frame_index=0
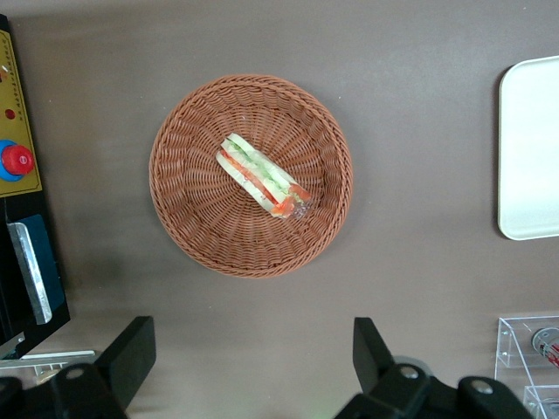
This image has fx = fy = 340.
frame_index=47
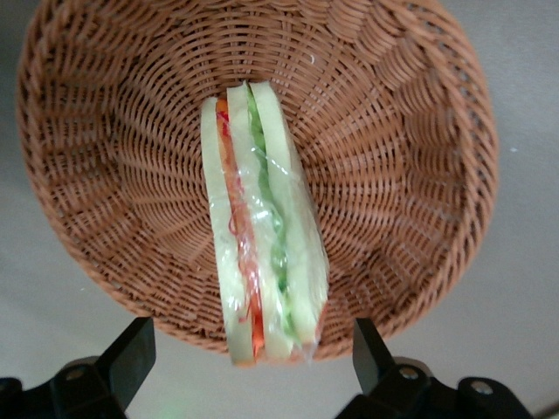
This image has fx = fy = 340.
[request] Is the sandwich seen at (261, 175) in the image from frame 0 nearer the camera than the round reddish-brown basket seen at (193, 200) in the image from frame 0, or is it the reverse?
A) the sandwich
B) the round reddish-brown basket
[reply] A
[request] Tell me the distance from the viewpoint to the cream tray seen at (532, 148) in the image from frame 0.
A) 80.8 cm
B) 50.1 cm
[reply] B
